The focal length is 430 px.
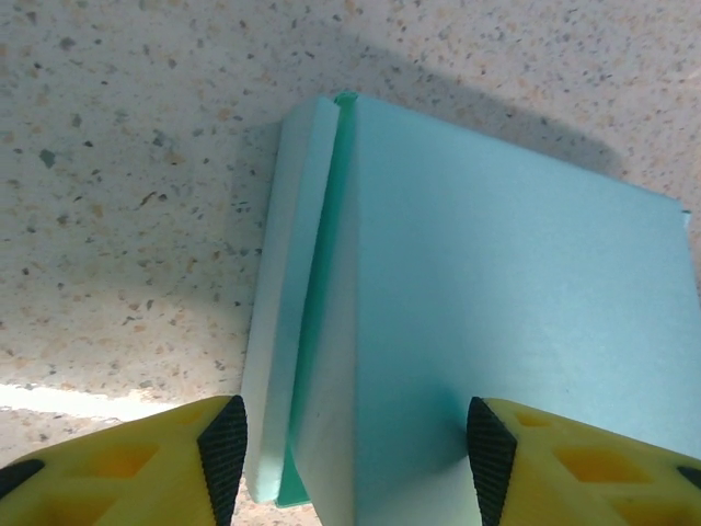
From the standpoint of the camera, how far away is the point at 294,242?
108mm

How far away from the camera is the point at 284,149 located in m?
0.126

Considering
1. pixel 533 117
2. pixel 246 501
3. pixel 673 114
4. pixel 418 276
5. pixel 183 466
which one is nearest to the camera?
pixel 183 466

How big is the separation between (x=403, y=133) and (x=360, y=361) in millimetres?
57

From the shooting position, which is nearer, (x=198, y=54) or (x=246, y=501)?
(x=198, y=54)

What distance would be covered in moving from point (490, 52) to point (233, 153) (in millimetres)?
106

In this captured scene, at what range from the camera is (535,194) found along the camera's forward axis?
12.5 centimetres

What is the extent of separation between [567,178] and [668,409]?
0.082 m

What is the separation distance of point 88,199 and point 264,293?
0.053 m

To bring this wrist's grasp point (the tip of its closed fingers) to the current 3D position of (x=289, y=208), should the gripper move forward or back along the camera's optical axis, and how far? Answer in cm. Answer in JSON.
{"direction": "forward", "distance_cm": 1.8}

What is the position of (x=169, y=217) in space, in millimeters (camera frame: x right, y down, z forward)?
(-52, -13, 123)

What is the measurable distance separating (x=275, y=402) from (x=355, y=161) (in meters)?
0.065

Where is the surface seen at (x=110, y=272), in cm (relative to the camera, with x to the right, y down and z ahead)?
(-6.7, 0.3, 11.9)

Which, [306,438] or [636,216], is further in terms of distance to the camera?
[636,216]

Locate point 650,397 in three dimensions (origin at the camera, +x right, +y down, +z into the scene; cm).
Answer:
(9.5, 4.3, 13.3)

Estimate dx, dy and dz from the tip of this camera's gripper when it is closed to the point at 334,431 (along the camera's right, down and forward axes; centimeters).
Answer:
(-0.5, 0.3, 0.2)

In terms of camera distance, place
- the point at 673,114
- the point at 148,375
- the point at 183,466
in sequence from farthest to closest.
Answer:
the point at 673,114
the point at 148,375
the point at 183,466

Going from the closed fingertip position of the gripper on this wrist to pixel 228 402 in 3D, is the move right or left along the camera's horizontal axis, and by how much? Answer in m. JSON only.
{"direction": "left", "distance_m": 0.025}

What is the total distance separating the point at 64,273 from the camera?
0.373 ft

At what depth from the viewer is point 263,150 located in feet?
0.430

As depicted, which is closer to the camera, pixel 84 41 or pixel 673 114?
pixel 84 41

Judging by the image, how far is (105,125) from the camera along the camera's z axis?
0.112 m

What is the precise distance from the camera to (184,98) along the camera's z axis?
0.119 meters

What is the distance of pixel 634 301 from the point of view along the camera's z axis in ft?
0.452

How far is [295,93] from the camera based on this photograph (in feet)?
0.434

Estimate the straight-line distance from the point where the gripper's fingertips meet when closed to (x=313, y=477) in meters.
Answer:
0.021

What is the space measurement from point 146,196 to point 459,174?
0.284 feet
